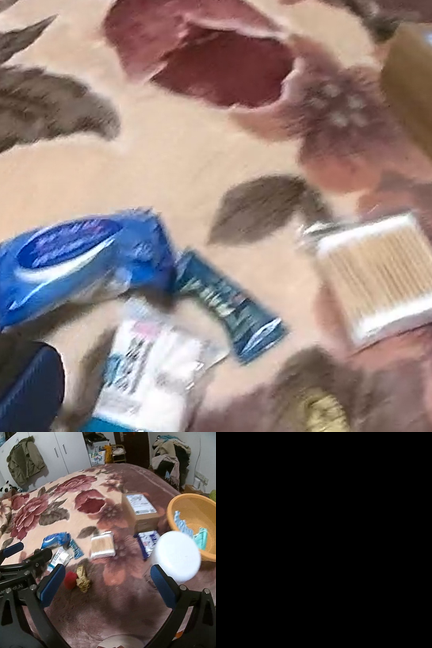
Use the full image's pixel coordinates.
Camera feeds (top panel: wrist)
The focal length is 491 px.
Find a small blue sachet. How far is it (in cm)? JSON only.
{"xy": [230, 306], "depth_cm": 28.4}
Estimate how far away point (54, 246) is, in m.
0.256
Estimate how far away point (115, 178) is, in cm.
34.4
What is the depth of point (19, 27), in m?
0.475
